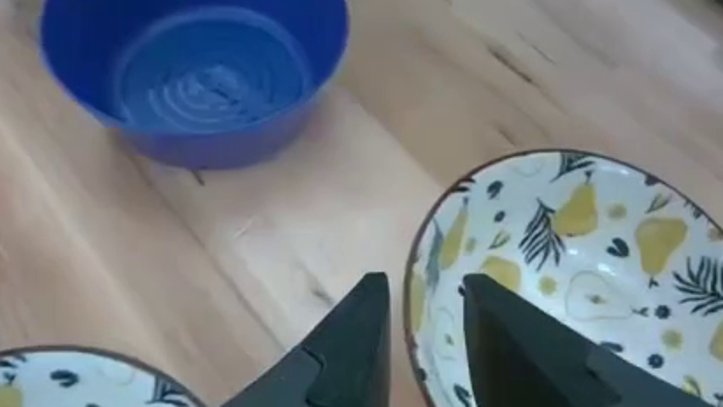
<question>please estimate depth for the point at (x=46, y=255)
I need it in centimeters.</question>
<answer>Maybe 21.6 centimeters.</answer>
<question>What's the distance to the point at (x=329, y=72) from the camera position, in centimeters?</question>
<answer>The depth is 23.3 centimeters.</answer>
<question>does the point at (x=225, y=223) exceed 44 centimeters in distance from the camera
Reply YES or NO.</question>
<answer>NO</answer>
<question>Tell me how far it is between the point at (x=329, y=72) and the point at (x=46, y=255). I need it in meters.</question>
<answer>My estimate is 0.129 meters.</answer>
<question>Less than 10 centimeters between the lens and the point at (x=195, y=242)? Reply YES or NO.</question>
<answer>NO</answer>
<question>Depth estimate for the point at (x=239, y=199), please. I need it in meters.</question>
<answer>Maybe 0.235 meters.</answer>
